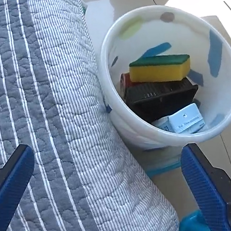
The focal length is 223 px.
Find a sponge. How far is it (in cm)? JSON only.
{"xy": [159, 67], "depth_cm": 31.6}
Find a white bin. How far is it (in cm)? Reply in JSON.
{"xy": [173, 80], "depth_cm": 31.6}
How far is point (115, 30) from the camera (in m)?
0.264
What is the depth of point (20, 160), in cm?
9.4
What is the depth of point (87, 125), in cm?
25.7
